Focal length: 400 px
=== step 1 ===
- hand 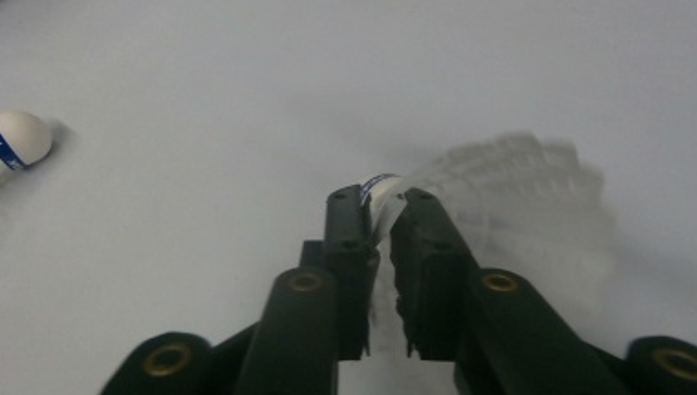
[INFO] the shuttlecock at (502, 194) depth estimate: 153 mm
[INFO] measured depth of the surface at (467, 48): 191 mm
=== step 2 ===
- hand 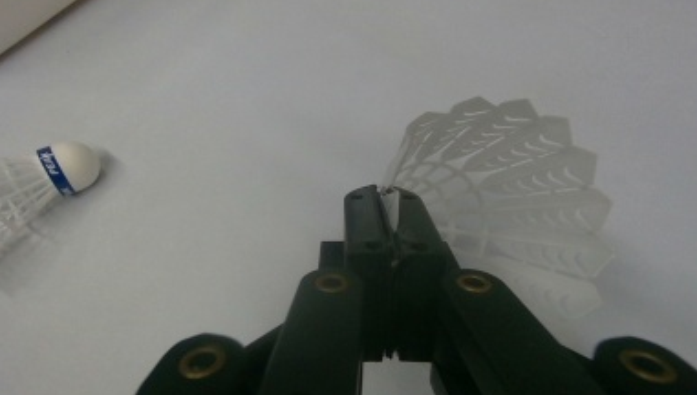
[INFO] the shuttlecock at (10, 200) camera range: 175 mm
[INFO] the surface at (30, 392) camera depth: 163 mm
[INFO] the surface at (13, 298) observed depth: 183 mm
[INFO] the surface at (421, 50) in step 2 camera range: 232 mm
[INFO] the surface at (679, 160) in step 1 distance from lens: 155 mm
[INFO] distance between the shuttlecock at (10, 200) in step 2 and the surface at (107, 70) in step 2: 112 mm
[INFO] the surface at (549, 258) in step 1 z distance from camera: 135 mm
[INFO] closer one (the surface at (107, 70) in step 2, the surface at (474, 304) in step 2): the surface at (474, 304) in step 2
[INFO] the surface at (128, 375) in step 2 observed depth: 163 mm
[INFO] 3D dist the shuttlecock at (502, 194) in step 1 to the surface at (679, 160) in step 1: 70 mm
